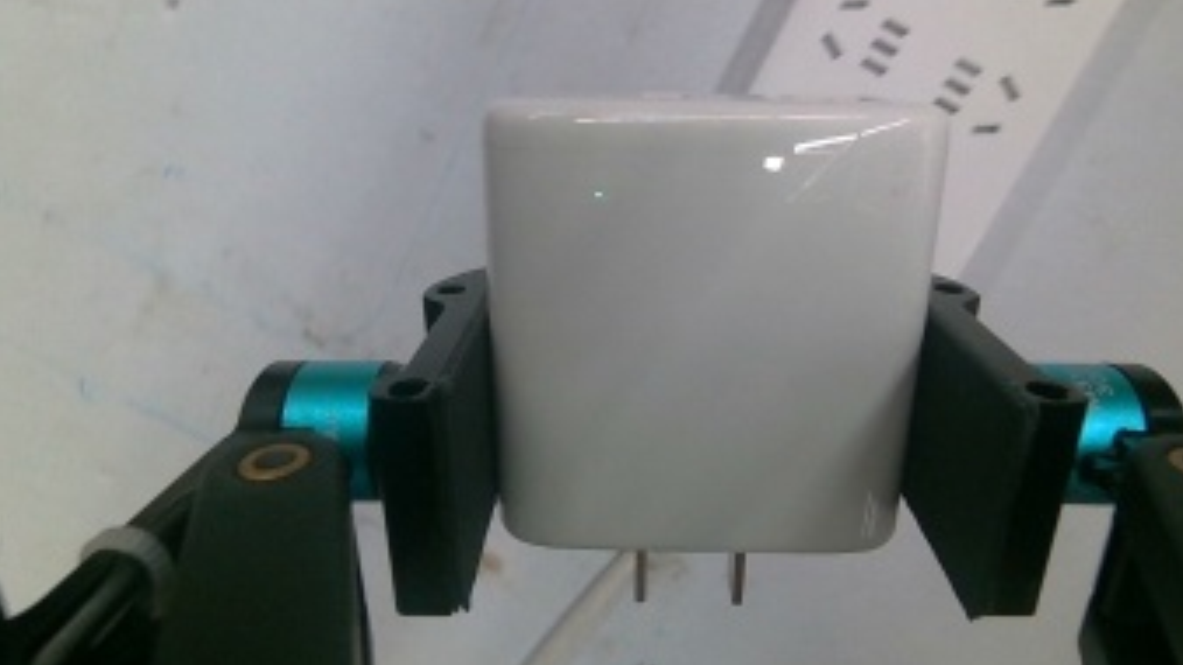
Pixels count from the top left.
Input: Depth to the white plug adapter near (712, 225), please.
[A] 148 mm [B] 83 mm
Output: B
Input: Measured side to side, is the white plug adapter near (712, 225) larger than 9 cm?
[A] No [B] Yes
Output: A
